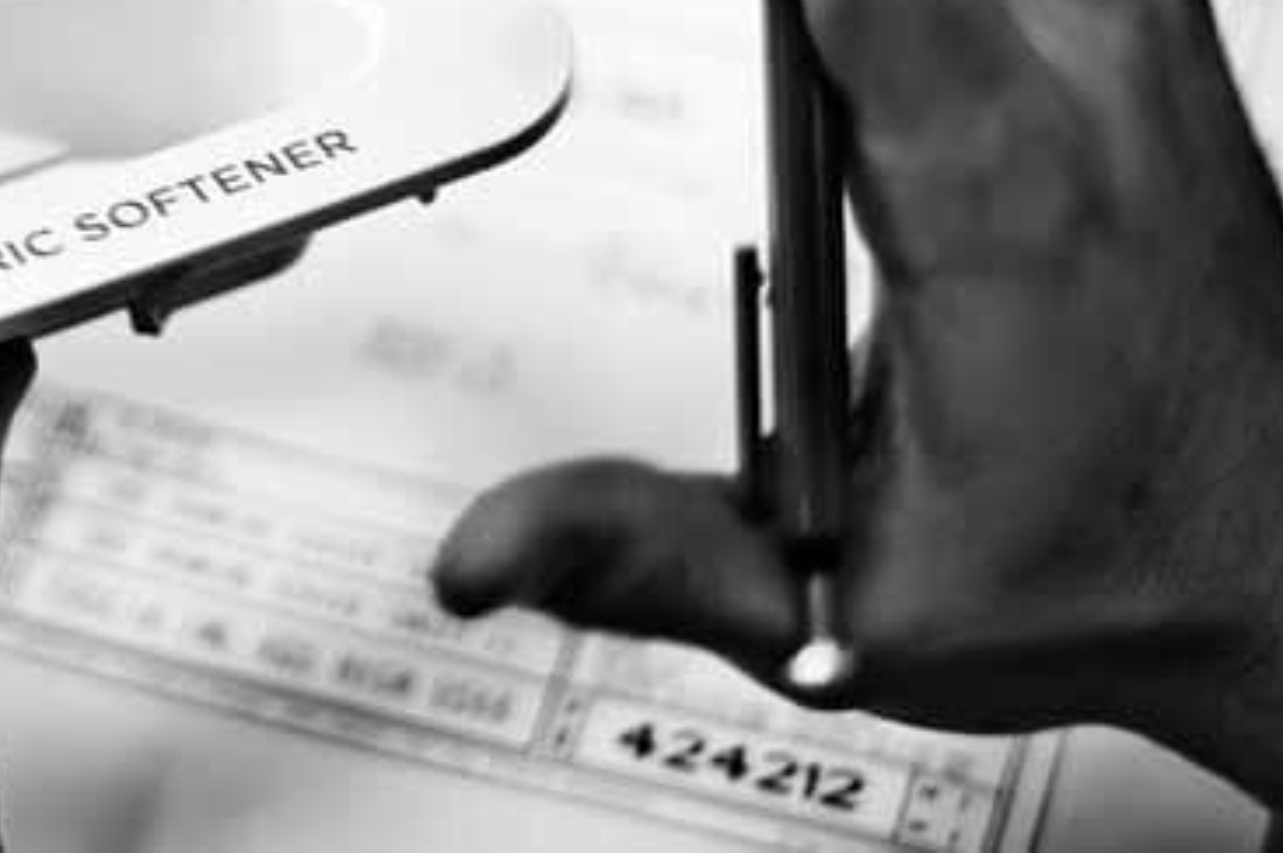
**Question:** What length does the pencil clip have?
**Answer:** about 1.5 inches

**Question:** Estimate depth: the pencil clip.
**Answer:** about 20.2 inches

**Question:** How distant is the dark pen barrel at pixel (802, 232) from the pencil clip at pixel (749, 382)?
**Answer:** about 1.5 inches

